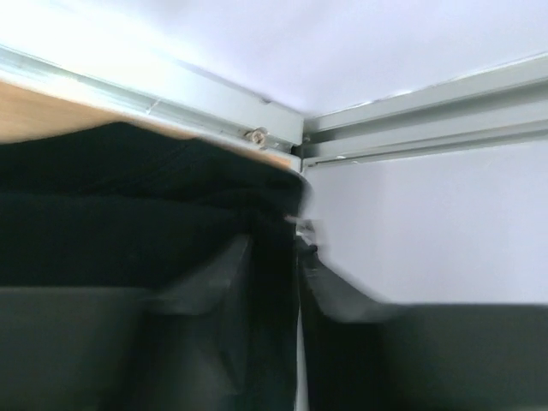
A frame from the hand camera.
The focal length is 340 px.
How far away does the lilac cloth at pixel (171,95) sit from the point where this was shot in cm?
not in view
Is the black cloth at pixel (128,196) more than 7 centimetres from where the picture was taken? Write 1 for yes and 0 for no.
1
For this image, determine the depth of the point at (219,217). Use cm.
15.2 centimetres
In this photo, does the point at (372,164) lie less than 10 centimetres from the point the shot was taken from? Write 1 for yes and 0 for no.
0
